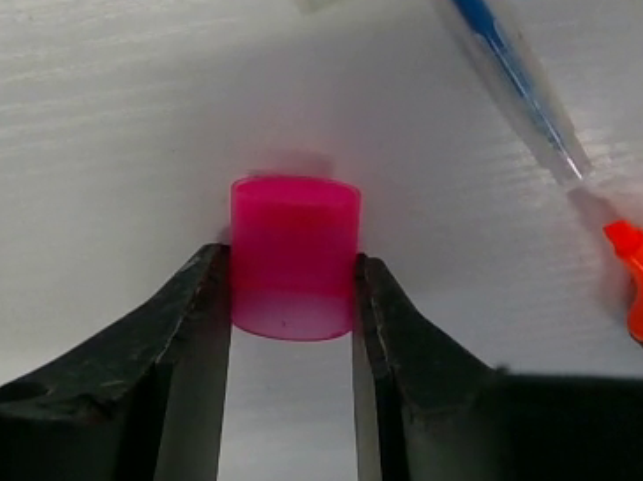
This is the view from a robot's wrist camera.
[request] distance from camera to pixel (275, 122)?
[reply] 5.6 in.
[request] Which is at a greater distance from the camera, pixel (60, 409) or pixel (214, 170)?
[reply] Pixel (214, 170).
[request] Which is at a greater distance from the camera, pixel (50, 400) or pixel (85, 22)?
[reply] Pixel (85, 22).
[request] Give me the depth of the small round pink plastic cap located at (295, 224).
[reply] 5.4 in.
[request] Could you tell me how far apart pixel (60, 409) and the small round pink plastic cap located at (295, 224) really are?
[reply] 3.0 in.
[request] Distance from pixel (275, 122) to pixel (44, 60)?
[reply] 1.8 in.
